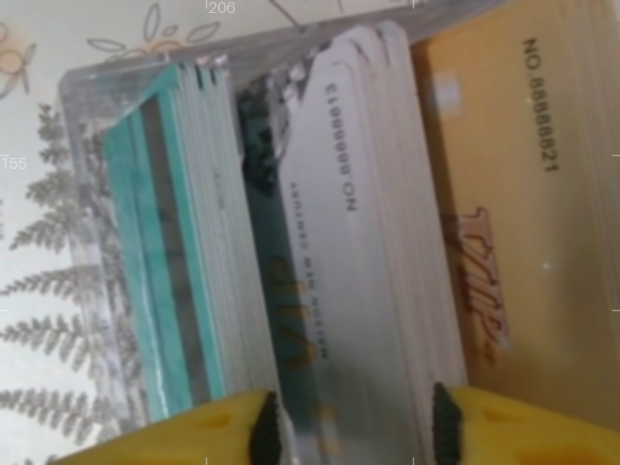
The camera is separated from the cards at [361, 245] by 0.11 m.
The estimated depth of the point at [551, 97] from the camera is 0.10 m.
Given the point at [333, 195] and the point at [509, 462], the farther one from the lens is the point at [333, 195].
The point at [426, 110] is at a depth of 0.12 m.
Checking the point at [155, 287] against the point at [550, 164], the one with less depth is the point at [550, 164].
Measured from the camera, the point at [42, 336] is 0.16 m away.
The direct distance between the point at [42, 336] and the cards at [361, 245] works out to 0.10 m.
